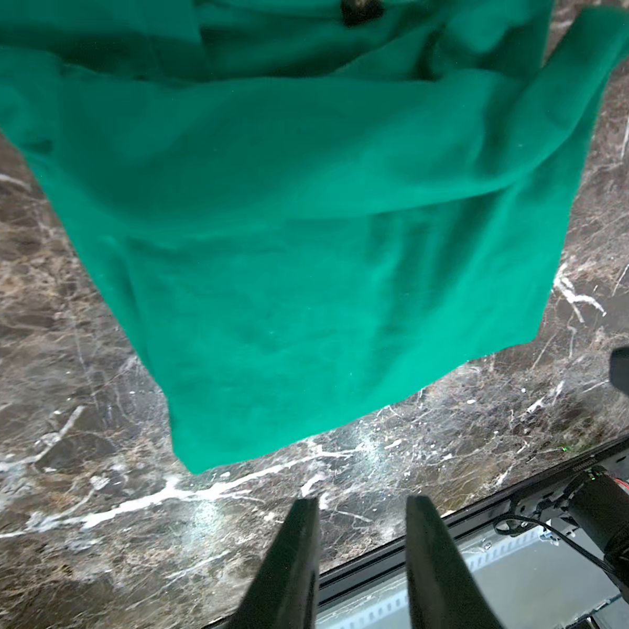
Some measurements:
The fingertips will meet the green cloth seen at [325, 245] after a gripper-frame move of 1.7cm left, 4.1cm up and 10.0cm forward.
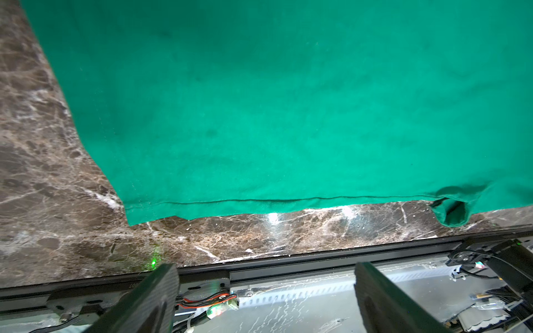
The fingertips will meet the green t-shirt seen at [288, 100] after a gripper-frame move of 1.7cm right, 6.7cm up and 7.9cm forward.
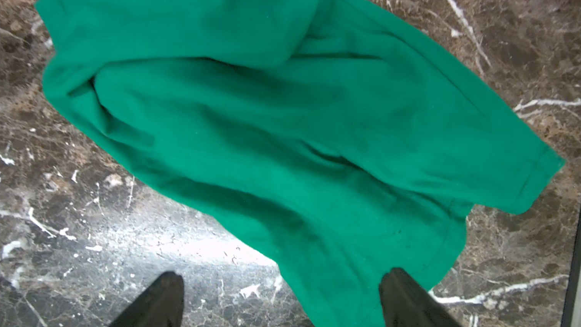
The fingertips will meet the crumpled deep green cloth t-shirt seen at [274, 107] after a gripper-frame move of 0.8cm left, 1.1cm up and 14.2cm forward.
